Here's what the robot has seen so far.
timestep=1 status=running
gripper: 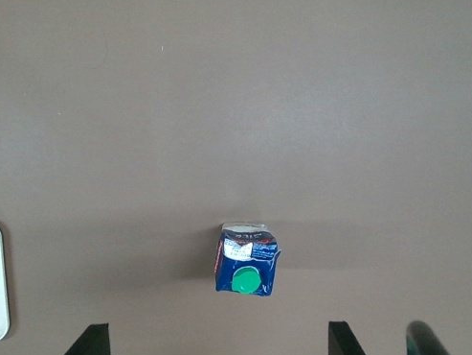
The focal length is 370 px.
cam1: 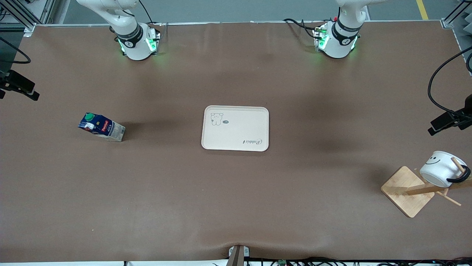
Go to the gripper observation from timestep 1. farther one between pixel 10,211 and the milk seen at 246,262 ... Pixel 10,211
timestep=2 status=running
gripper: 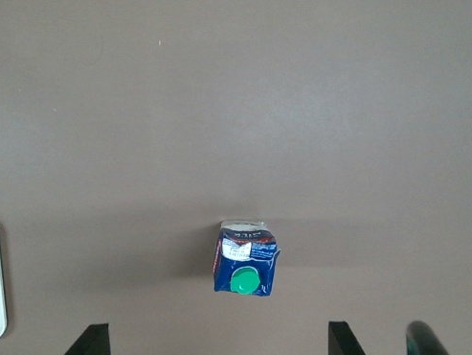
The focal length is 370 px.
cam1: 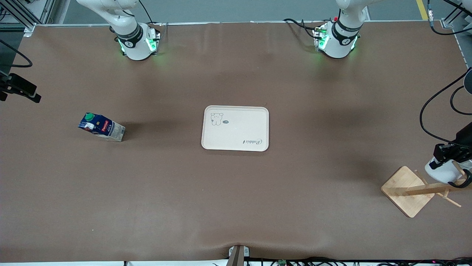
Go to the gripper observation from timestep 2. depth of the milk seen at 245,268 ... 42 cm
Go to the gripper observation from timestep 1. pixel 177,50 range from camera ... 62 cm
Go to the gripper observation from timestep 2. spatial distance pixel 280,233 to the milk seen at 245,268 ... 21 cm
